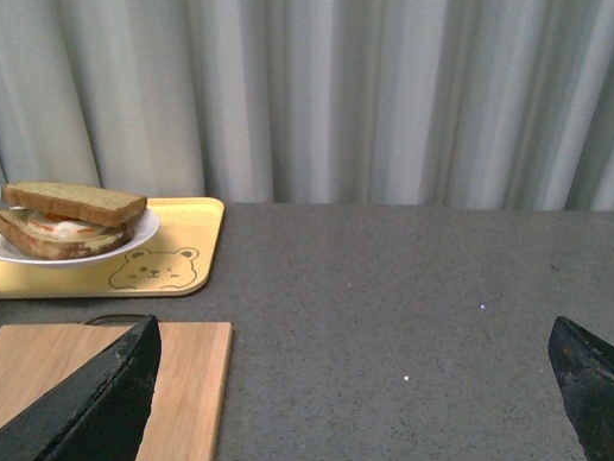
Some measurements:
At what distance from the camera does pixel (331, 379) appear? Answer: Approximately 44.8cm
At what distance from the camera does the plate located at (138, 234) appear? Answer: Approximately 55.9cm
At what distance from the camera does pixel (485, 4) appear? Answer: Approximately 63.4cm
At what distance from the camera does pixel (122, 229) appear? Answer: Approximately 54.7cm
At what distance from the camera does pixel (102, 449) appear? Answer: Approximately 7.8cm
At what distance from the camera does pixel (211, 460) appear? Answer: Approximately 36.6cm
